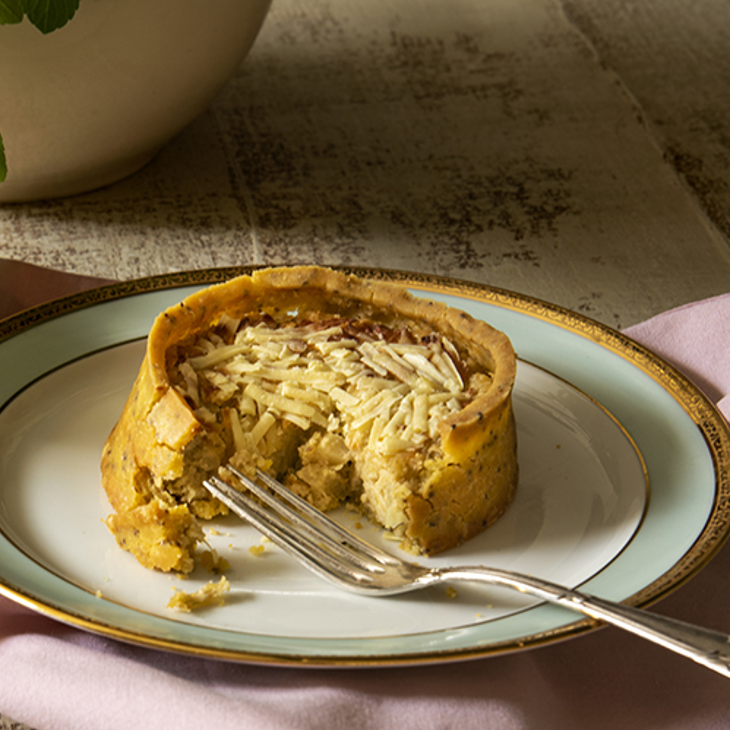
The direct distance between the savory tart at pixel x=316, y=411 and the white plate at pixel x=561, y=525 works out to seventy-six millimetres.
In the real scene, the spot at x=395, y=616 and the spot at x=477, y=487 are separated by fifty millimetres, point to point.
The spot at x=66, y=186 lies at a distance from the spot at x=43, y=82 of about sixty-nine millimetres.
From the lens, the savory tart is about five hundred seventy-seven millimetres away.
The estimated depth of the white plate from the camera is five hundred sixty-nine millimetres.
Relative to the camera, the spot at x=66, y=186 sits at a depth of seven hundred fifty-four millimetres.
